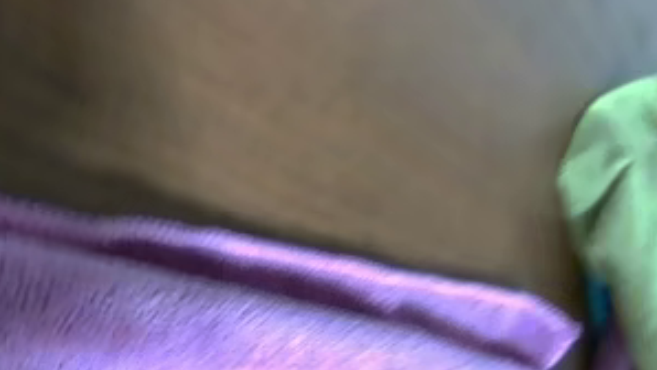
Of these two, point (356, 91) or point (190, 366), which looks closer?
point (190, 366)

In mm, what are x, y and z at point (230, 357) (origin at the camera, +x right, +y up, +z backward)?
(-24, -43, -174)

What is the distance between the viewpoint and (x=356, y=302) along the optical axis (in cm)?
22.3

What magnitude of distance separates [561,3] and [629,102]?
0.09 m

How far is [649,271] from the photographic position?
15.12 inches

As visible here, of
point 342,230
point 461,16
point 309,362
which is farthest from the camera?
point 461,16

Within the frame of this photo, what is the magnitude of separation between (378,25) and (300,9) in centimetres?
4.1

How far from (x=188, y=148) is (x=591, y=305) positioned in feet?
1.04

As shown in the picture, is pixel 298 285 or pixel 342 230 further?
pixel 342 230

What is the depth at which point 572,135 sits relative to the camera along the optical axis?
39.4 cm

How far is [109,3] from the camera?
0.15 metres

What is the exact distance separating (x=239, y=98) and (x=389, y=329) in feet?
0.29

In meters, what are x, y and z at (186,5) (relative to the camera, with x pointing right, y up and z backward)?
(-0.035, 0.043, -0.170)

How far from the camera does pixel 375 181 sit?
0.24m

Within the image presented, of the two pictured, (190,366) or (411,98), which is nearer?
(190,366)

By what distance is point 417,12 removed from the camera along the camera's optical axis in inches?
10.29

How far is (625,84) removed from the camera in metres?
0.47

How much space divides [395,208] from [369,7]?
0.224 feet

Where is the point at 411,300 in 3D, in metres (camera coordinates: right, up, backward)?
(0.027, -0.039, -0.249)

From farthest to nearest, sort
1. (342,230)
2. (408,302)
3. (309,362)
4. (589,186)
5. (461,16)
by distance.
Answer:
(589,186), (461,16), (408,302), (342,230), (309,362)

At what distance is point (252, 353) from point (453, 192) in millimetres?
132

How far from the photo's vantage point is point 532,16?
346 millimetres

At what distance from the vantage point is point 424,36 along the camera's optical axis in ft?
0.87
